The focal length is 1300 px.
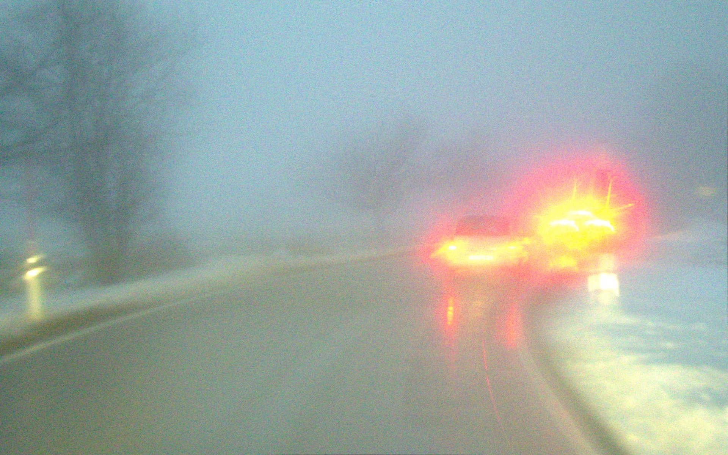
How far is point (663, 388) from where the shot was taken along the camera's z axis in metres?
9.86

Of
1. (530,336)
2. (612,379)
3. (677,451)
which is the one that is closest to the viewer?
(677,451)

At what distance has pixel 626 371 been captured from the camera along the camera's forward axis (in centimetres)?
1120

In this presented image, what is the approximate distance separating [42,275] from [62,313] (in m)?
0.99

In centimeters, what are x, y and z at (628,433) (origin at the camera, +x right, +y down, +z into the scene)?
(186, 147, 908)

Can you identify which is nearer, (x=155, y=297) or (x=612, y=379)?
(x=612, y=379)

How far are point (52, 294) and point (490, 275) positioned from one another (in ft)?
40.4

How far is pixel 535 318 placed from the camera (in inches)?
724

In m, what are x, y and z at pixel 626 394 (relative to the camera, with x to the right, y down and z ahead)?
(2.15, 1.38, 10.51)

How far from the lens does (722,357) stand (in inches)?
477

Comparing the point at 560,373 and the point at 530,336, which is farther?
the point at 530,336

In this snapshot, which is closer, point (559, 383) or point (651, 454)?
point (651, 454)

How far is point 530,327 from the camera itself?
54.9 feet

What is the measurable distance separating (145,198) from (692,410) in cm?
1974

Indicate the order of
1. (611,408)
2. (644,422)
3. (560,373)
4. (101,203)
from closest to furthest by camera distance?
(644,422), (611,408), (560,373), (101,203)

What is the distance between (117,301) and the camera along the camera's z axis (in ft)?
61.4

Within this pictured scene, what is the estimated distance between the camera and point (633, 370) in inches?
436

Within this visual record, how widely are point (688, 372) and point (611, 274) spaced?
5.38m

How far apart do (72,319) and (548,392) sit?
294 inches

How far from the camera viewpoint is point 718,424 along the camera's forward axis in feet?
26.4

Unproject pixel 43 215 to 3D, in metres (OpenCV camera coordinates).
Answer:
(-3.93, -0.09, 16.02)

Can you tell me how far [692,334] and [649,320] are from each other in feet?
2.80

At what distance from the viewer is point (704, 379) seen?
32.9ft
